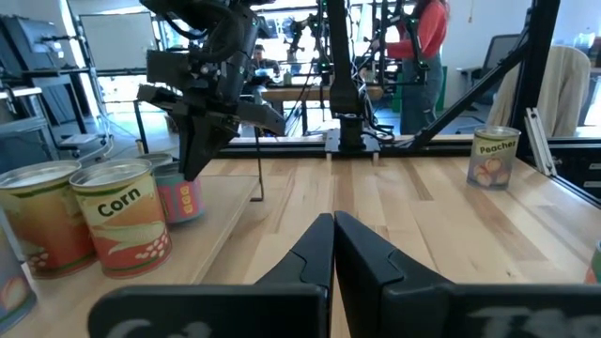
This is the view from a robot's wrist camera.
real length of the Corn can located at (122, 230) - 11 cm
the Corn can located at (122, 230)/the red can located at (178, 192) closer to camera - the Corn can
